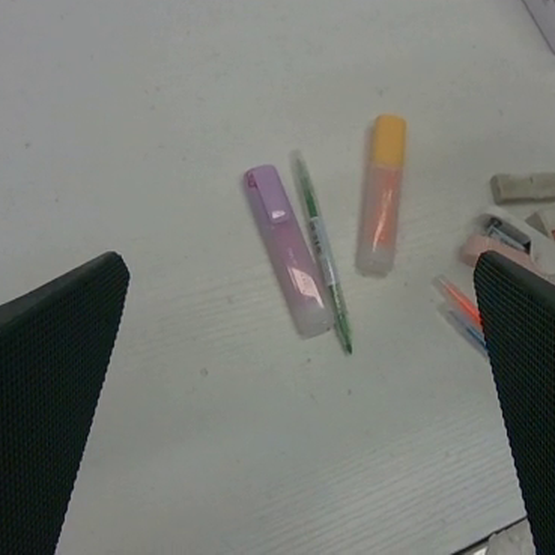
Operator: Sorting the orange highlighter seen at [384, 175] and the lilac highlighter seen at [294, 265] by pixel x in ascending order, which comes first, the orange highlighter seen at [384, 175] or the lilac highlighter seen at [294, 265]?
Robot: the lilac highlighter
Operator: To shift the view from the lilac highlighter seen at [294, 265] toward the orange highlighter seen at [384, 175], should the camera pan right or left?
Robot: right
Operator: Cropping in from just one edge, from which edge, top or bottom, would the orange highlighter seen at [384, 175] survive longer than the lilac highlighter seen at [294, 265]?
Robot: bottom
